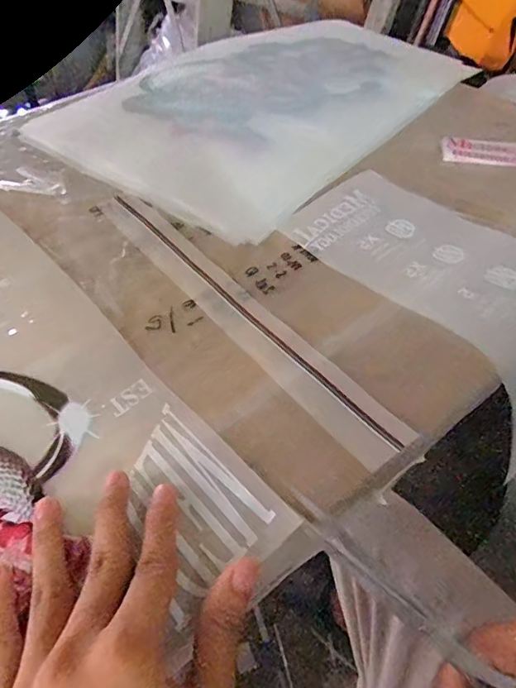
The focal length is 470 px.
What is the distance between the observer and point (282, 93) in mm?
555

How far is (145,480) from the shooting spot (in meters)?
0.261

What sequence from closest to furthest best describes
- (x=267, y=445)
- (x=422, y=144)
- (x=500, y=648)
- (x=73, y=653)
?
(x=73, y=653), (x=500, y=648), (x=267, y=445), (x=422, y=144)

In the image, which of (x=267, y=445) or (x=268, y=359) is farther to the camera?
(x=268, y=359)

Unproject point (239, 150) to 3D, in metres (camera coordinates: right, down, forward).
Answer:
(-0.019, -0.194, 0.475)

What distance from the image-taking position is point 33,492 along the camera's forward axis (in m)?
0.260

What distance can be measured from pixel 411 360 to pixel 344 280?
0.085 metres

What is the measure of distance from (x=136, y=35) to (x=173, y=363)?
1.162 meters

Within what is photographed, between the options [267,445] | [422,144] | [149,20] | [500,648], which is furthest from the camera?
[149,20]

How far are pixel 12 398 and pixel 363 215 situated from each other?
29.8cm

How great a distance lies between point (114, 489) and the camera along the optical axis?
247 mm

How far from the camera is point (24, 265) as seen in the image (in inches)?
14.75

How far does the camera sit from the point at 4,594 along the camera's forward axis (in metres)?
0.221

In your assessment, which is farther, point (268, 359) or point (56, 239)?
point (56, 239)

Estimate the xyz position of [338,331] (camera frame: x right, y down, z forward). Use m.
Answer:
(0.055, -0.009, 0.326)

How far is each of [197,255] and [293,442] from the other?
0.586 ft

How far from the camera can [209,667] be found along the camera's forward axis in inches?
7.65

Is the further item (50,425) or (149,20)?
(149,20)

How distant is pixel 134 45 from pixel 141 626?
52.19 inches

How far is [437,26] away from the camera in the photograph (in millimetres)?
959

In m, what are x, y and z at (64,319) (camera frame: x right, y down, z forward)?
(-0.137, -0.017, 0.335)

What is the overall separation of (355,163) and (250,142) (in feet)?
0.373

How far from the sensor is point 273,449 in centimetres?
26.9
